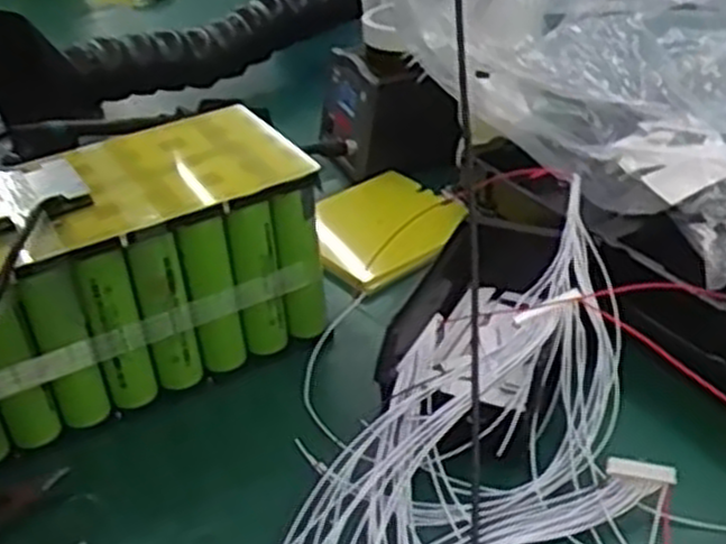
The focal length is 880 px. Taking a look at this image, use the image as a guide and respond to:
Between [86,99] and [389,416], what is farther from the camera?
[86,99]

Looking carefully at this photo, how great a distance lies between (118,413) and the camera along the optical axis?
0.592 metres

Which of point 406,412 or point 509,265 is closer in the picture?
point 406,412

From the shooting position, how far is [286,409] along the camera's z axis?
58.2 cm

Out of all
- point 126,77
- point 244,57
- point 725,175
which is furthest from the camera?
point 244,57

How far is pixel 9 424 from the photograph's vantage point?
558 millimetres

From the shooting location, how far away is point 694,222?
2.039 feet

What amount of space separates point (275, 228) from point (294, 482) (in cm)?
16.9

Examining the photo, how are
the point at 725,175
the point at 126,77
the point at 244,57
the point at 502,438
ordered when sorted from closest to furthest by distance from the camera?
the point at 502,438 → the point at 725,175 → the point at 126,77 → the point at 244,57

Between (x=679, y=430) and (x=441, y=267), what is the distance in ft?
0.657

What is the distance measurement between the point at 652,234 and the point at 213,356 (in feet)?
1.090

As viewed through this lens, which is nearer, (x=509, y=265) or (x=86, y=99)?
(x=509, y=265)

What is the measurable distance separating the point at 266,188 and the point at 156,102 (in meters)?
0.473

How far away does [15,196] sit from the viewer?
1.772 ft

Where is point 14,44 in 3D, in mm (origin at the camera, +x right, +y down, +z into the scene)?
(-360, -235, 914)

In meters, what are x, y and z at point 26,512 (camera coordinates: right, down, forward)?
(-0.204, 0.145, 0.532)

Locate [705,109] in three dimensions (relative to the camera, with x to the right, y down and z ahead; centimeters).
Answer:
(23.0, -10.9, 59.1)

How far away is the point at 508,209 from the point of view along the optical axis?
0.736 meters

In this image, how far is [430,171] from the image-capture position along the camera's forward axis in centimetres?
85.0

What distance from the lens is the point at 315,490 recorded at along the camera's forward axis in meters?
0.521

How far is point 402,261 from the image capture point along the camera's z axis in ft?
2.353

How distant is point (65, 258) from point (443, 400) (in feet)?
0.794

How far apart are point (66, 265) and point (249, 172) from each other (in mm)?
137
